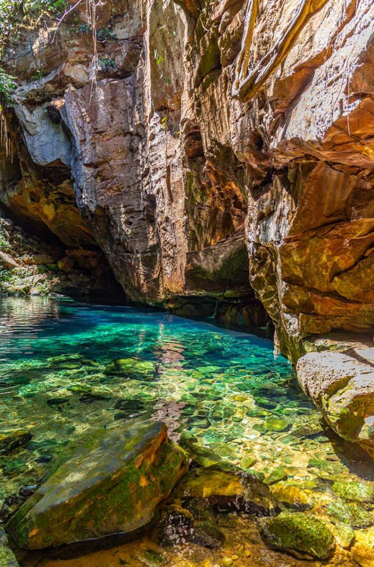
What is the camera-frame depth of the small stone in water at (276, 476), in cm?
251.8
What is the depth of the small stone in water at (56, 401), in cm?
396.9
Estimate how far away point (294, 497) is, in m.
2.29
